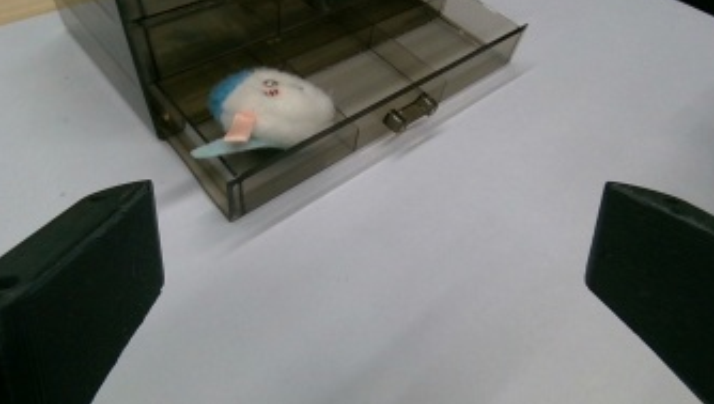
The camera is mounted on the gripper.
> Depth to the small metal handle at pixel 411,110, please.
The range from the camera to the small metal handle at pixel 411,110 is 26.6 centimeters.
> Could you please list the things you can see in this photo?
I can see a translucent dark drawer unit, a small plush toy, a white surface and two black gripper fingers.
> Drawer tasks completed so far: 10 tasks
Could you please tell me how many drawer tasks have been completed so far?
10 tasks
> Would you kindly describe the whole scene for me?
A translucent, smoky-coloured drawer unit sits on a white surface with one drawer pulled open. A small white and blue plush toy lies inside the open drawer. Two black gripper fingers are visible at the left and right edges of the view.
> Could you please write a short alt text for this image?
A soft white and blue toy rests in an open, see-through drawer in front of a black robot gripper.
